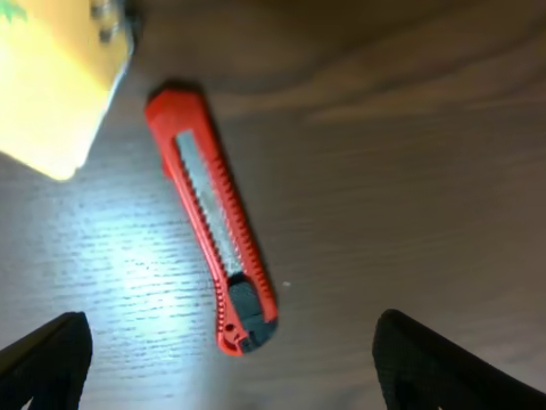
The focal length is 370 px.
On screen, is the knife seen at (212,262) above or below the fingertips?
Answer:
above
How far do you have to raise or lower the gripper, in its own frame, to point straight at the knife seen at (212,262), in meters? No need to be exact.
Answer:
0.04 meters down
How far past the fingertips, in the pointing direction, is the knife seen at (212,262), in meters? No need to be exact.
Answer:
0.09 meters
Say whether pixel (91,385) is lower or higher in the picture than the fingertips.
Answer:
lower
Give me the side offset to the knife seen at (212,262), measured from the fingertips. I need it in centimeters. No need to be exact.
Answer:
1 centimeter left
